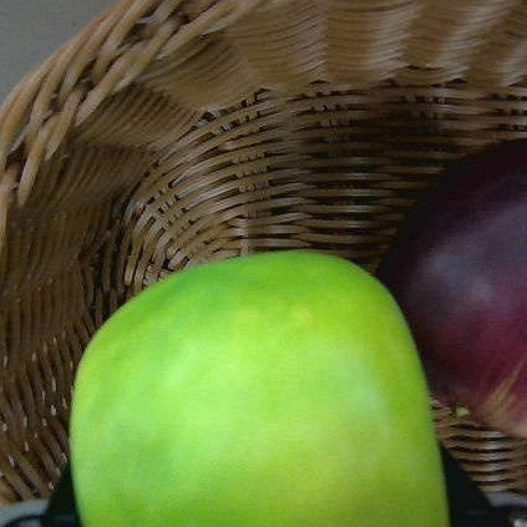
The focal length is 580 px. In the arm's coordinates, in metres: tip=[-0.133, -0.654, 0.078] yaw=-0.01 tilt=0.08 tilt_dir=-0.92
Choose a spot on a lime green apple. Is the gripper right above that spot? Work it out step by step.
Lime green apple: at (251, 399)
Spot straight below the gripper: (232, 358)
Gap right in the image ≈ -0.004 m
Gap up in the image ≈ 0.033 m (measured parallel to the ground, though from here the point appears below the landing spot)
Image right, in the arm's axes = (cos(yaw), sin(yaw)) = (cos(-0.01), sin(-0.01)) = (1.000, -0.010)
Image up, in the arm's axes = (-sin(yaw), cos(yaw)) = (0.010, 1.000)
Move = gap right * image right + gap up * image up = -0.004 * (1.000, -0.010) + 0.033 * (0.010, 1.000) = (-0.004, 0.033) m
New position = tip + move = (-0.133, -0.654) + (-0.004, 0.033) = (-0.137, -0.621) m
Length of the move = sqrt((-0.004)^2 + 0.033^2) = 0.033 m
Lined up (within 0.02 m)? 0.033 >= 0.02, so no
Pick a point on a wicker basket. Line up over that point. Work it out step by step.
Wicker basket: at (270, 100)
Spot straight below the gripper: (232, 358)
Gap right in the image ≈ 0.014 m
Gap up in the image ≈ 0.098 m
Image right, in the arm's axes = (cos(yaw), sin(yaw)) = (cos(-0.01), sin(-0.01)) = (1.000, -0.010)
Image up, in the arm's axes = (-sin(yaw), cos(yaw)) = (0.010, 1.000)
Move = gap right * image right + gap up * image up = 0.014 * (1.000, -0.010) + 0.098 * (0.010, 1.000) = (0.015, 0.098) m
New position = tip + move = (-0.133, -0.654) + (0.015, 0.098) = (-0.118, -0.556) m
Length of the move = sqrt(0.015^2 + 0.098^2) = 0.099 m
Lined up already (within 0.02 m)? 0.099 >= 0.02, so no
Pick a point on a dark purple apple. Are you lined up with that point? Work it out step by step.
Dark purple apple: at (495, 264)
Spot straight below the gripper: (232, 358)
Gap right in the image ≈ 0.067 m
Gap up in the image ≈ 0.050 m
Image right, in the arm's axes = (cos(yaw), sin(yaw)) = (cos(-0.01), sin(-0.01)) = (1.000, -0.010)
Image up, in the arm's axes = (-sin(yaw), cos(yaw)) = (0.010, 1.000)
Move = gap right * image right + gap up * image up = 0.067 * (1.000, -0.010) + 0.050 * (0.010, 1.000) = (0.068, 0.049) m
New position = tip + move = (-0.133, -0.654) + (0.068, 0.049) = (-0.065, -0.605) m
Length of the move = sqrt(0.068^2 + 0.049^2) = 0.084 m
Lined up (within 0.02 m)? 0.084 >= 0.02, so no
